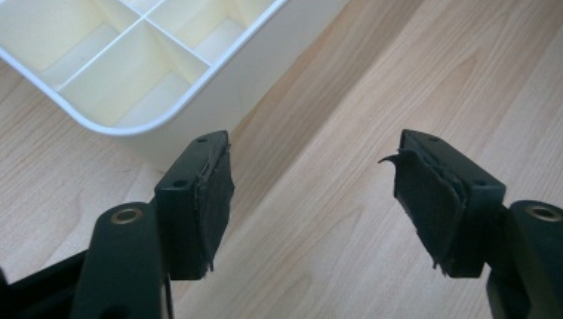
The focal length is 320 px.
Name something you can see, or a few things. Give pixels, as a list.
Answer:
- tray (134, 126)

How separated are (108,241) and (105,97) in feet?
0.449

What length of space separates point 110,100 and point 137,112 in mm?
24

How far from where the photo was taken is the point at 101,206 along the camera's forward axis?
0.190 m

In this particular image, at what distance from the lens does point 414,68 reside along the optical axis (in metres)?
0.222

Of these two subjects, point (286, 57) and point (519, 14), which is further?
point (519, 14)

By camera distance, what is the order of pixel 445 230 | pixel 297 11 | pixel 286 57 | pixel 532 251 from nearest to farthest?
pixel 532 251 → pixel 445 230 → pixel 297 11 → pixel 286 57

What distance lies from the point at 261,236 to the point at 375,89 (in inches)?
4.82

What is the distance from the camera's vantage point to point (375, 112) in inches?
8.30

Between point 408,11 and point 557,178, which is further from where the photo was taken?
point 408,11

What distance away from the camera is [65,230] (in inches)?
7.28

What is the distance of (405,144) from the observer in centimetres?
10.6

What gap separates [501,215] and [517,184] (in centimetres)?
15.8

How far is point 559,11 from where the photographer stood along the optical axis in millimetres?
241

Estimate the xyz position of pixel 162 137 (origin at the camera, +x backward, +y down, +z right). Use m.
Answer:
(-0.132, -0.009, -0.048)

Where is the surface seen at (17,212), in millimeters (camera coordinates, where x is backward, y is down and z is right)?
(-188, 31, -151)

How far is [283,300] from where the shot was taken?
0.573 ft

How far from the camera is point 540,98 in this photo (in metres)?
0.216
